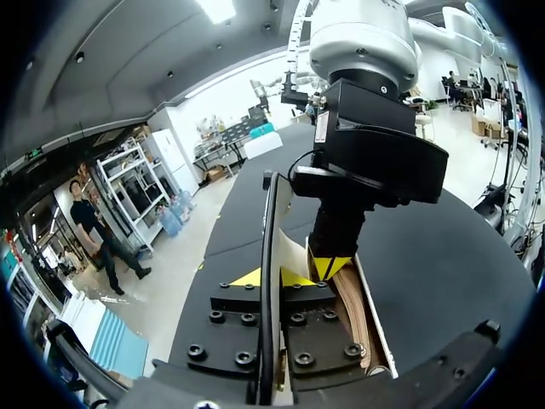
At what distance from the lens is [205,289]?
38.3cm

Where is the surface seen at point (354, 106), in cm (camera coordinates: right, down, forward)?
(5.8, -6.8, 10.5)

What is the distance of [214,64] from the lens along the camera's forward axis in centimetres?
375.8

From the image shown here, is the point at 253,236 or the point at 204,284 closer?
the point at 204,284

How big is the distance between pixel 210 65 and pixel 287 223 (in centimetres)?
538.2

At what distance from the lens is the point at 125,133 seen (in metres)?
3.219

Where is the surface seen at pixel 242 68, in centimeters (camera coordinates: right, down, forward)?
(-87.4, -390.3, 414.1)

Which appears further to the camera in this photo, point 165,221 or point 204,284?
point 165,221

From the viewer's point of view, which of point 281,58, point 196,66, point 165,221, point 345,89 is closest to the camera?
point 345,89

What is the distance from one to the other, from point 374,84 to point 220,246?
533mm

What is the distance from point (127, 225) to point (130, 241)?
1.029ft

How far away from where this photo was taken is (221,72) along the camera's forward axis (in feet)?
13.108

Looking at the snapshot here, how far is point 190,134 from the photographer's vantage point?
187.59 inches

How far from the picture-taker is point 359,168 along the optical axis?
8.9 cm

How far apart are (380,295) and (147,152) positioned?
466.1 centimetres

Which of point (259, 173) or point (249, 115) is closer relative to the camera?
point (259, 173)

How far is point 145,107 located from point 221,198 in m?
3.775

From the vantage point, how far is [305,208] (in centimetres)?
52.1

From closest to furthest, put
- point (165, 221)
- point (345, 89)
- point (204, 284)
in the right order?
point (345, 89)
point (204, 284)
point (165, 221)

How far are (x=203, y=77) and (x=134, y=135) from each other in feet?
8.022

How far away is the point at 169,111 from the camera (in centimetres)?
410.0

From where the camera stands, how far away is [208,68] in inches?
149.64

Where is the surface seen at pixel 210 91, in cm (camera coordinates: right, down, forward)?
(-182.7, -330.0, 440.1)
